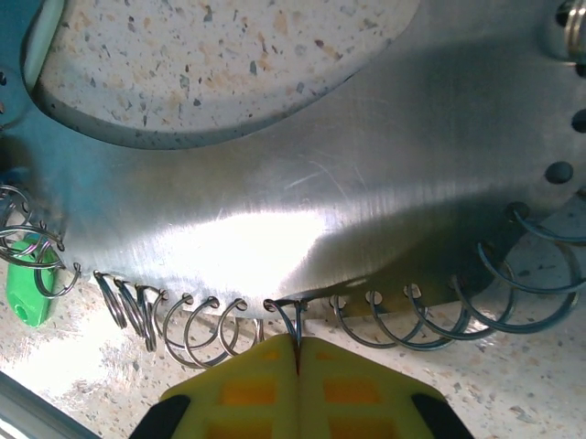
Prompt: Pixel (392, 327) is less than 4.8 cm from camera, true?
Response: no

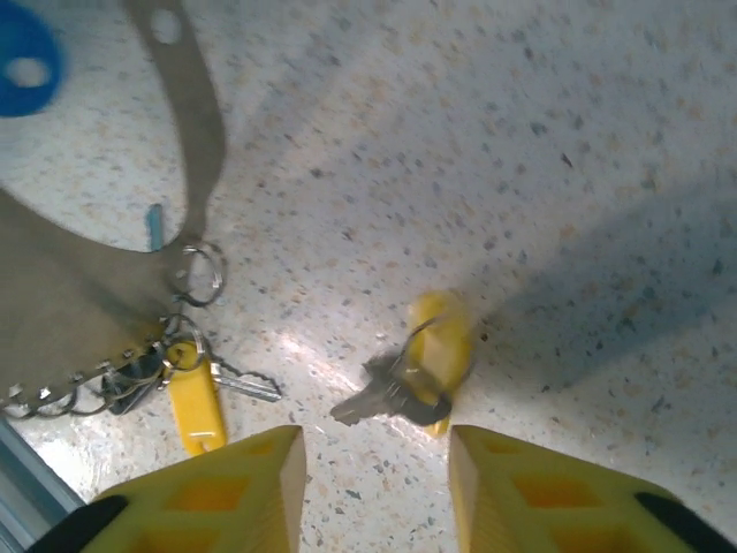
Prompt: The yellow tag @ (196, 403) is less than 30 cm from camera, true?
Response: yes

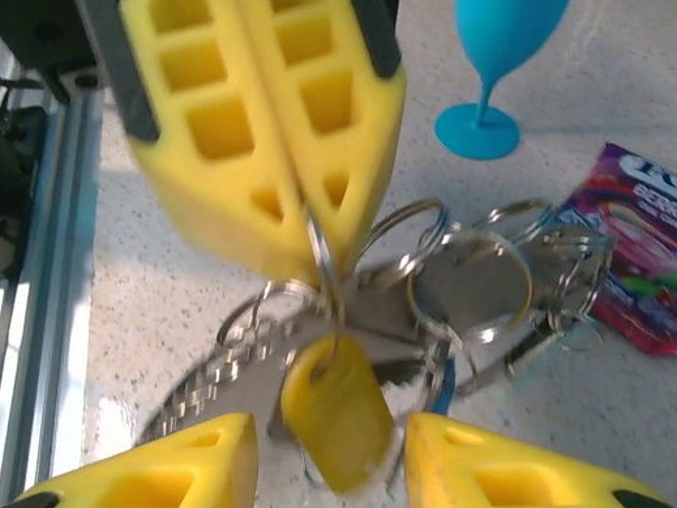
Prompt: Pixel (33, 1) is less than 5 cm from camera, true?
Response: no

